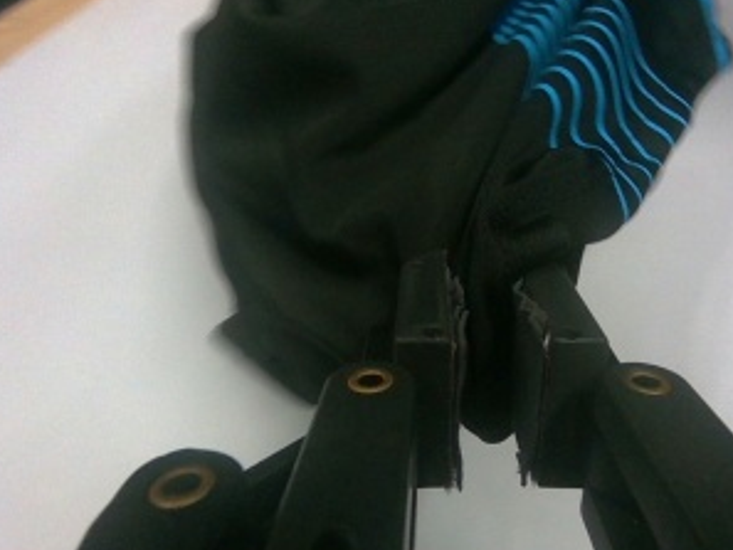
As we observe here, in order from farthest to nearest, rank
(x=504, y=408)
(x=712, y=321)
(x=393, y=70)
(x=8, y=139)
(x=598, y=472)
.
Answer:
(x=8, y=139) > (x=712, y=321) > (x=393, y=70) > (x=504, y=408) > (x=598, y=472)

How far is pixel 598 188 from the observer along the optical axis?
0.398 ft

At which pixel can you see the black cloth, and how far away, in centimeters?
[484,356], 9.5 centimeters

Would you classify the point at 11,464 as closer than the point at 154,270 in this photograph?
Yes

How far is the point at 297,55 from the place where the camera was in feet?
0.484

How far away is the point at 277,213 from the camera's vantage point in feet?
0.499

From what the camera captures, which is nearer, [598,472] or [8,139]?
[598,472]

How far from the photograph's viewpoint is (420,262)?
107 millimetres

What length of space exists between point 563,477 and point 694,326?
0.450 feet

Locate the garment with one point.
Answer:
(398, 122)

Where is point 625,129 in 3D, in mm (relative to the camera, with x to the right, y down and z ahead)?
(66, -37, 129)

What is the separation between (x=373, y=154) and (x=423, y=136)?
1.4cm

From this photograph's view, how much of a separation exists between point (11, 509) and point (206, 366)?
79 millimetres

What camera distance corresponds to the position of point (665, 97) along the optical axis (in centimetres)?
13.6

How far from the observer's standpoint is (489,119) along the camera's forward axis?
12.3 cm

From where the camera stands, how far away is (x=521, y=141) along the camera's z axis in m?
0.117

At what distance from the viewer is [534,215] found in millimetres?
109

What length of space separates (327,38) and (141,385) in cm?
14.8

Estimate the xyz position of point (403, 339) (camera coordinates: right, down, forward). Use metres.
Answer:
(0.006, 0.010, 0.080)
